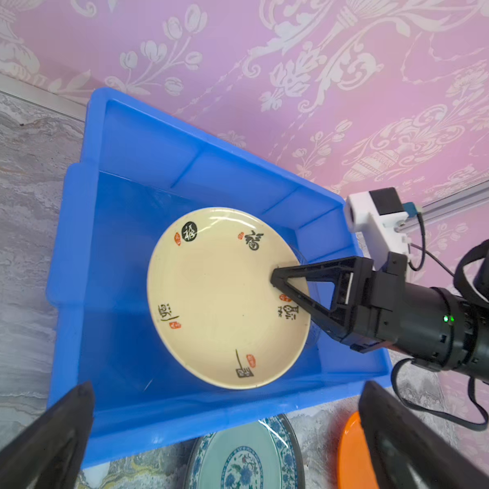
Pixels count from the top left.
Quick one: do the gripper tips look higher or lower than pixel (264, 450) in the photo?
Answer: Higher
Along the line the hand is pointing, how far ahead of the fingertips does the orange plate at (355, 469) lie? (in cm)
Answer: Around 13.6 cm
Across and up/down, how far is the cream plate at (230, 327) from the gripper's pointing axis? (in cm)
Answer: Right by 0.4 cm; down by 8.0 cm
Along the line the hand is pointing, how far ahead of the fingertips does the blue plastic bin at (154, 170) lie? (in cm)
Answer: Around 24.1 cm
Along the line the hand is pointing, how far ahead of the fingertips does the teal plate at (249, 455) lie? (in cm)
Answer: Around 10.0 cm
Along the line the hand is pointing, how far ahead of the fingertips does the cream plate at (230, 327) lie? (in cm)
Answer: Around 11.6 cm
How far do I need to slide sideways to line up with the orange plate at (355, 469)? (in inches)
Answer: Right by 6.9 in
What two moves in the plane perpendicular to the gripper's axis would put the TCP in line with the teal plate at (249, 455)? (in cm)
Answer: Right by 2.5 cm; down by 23.3 cm
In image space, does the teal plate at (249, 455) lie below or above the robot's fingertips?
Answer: Below
